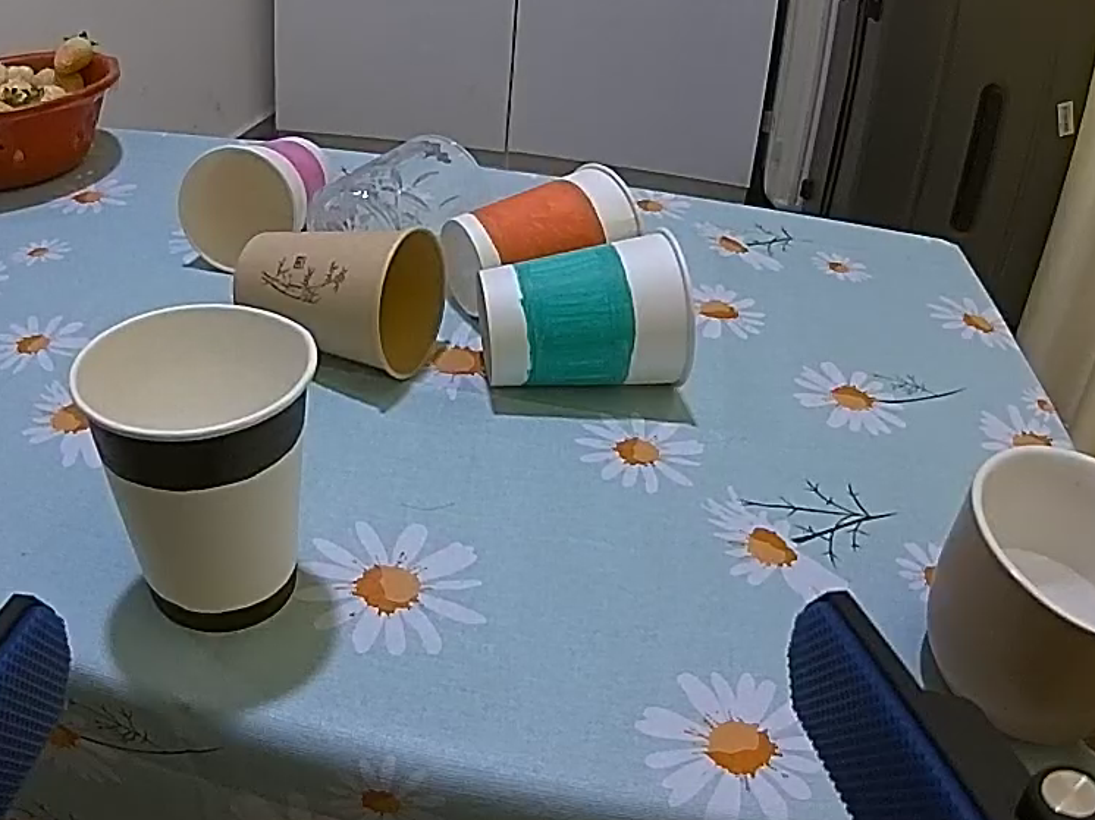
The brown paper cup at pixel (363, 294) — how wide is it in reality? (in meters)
Probably around 0.056 meters.
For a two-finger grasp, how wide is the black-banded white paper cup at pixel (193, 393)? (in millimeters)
The black-banded white paper cup at pixel (193, 393): about 60 millimeters.
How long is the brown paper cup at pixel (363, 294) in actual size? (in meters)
Best guess, 0.099 meters.
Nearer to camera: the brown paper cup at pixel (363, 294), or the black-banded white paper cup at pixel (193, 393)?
The black-banded white paper cup sits closer.
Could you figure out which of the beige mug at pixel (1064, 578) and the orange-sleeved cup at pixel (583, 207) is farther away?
Farther: the orange-sleeved cup
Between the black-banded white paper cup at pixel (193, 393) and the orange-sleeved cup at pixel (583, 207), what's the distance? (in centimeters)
That's roughly 25.7 centimeters.
